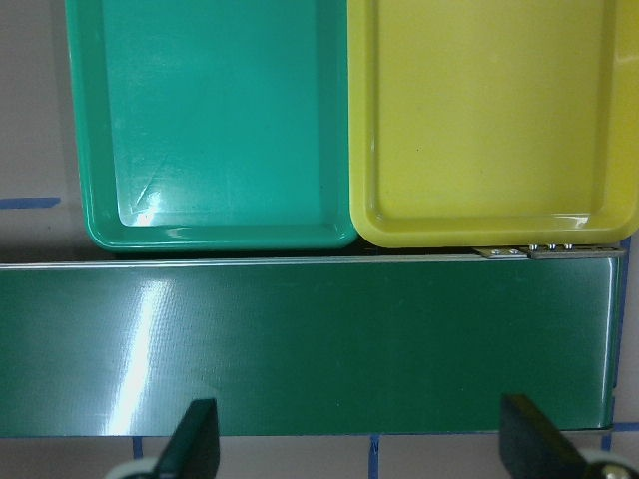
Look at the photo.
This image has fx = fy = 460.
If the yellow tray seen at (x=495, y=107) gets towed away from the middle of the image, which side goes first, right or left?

Right

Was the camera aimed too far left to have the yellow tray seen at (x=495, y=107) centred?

Yes

